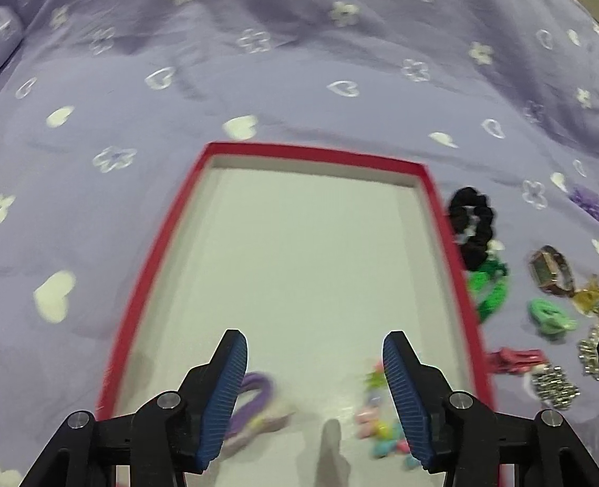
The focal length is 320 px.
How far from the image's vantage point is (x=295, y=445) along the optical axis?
6.07 inches

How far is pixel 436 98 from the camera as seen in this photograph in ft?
1.379

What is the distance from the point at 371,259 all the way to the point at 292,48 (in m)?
0.340

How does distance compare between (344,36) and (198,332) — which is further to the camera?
(344,36)

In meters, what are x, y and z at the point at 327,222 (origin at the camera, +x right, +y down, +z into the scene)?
(0.024, -0.018, 0.274)

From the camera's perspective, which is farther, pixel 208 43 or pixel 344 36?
pixel 344 36

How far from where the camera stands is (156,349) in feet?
0.599

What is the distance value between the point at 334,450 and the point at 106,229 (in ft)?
0.760

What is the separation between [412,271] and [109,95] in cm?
40.9

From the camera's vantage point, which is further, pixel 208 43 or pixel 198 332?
pixel 208 43

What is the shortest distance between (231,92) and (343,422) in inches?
14.60

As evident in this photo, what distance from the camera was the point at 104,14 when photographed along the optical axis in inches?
13.35

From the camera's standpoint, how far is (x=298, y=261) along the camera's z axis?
9.59 inches

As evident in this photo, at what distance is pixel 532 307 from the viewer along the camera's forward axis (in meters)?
0.227

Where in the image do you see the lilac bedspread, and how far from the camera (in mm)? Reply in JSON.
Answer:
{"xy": [277, 41], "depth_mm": 403}

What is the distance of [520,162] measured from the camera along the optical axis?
392 mm

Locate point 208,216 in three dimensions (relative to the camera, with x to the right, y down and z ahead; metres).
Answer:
(-0.077, -0.023, 0.265)

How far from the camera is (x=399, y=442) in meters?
0.150
